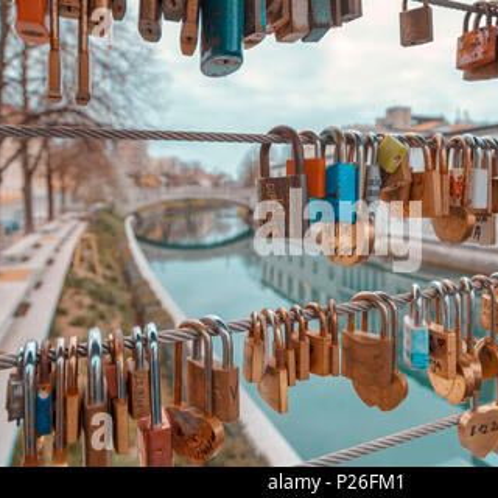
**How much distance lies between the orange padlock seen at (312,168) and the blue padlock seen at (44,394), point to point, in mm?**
I'd say 212 millimeters.

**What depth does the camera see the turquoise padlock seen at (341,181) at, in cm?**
42.1 centimeters, roughly.

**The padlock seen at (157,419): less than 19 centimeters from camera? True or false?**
false

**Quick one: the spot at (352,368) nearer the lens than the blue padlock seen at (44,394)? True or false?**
false

